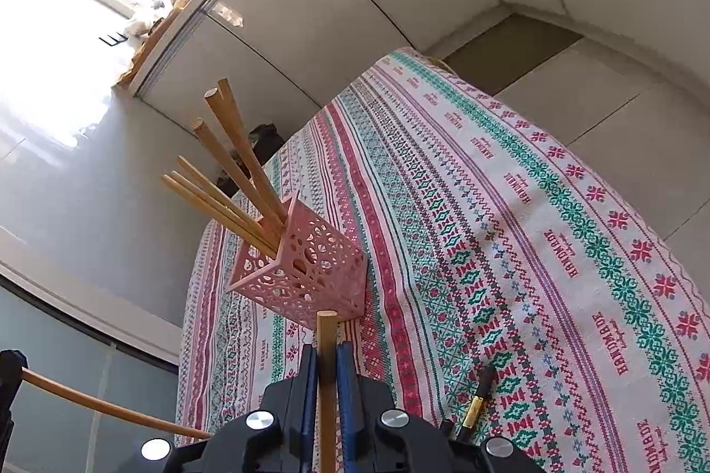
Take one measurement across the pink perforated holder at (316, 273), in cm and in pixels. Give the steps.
Actual size ~ 9.2 cm
Edges: (284, 316), (329, 223)
Size in the image = sqrt((329 - 284)**2 + (316 - 223)**2) = 103 px
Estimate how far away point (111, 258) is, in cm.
63.8
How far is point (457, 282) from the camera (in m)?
0.24
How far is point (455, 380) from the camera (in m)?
0.20
